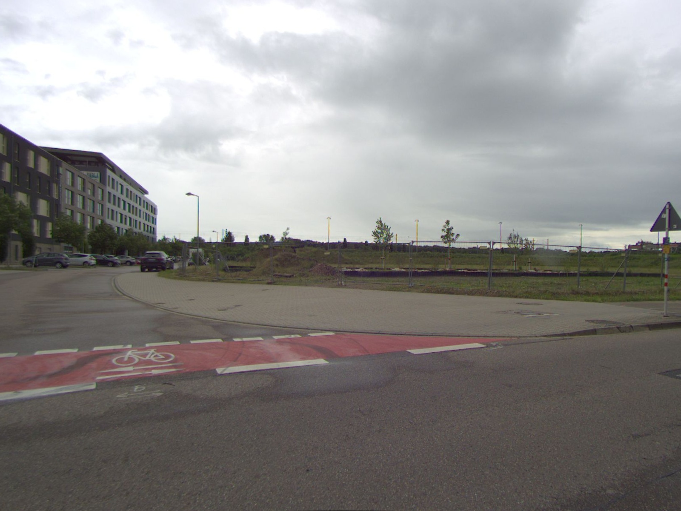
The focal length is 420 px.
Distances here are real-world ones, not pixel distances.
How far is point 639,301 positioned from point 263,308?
37.9ft

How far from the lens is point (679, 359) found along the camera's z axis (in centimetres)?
612

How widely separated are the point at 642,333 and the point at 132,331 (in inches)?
376

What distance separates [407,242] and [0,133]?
187 feet

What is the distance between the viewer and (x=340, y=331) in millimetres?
7881

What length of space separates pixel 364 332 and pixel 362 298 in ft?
17.5

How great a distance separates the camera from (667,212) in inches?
425

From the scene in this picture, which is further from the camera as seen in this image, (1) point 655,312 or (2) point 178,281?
(2) point 178,281

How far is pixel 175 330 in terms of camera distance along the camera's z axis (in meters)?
7.55

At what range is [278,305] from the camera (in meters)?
11.3

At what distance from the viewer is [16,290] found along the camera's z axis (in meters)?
14.7

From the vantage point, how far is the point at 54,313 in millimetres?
9552

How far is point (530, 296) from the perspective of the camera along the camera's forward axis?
13816mm

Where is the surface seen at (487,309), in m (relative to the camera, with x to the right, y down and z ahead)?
(3.70, 1.30, 10.47)

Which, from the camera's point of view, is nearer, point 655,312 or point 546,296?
point 655,312

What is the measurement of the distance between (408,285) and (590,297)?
6545mm

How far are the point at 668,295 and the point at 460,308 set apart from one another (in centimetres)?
1031

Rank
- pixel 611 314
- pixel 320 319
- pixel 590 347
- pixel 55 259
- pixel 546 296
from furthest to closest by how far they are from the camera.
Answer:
1. pixel 55 259
2. pixel 546 296
3. pixel 611 314
4. pixel 320 319
5. pixel 590 347

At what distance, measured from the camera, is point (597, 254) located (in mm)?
57128

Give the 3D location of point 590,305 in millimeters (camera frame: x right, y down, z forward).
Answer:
(6847, 1332, 11376)

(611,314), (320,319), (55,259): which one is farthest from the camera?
(55,259)

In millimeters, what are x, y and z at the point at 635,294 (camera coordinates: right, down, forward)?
(10729, 1337, 15078)

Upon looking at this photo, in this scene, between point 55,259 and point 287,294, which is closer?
point 287,294
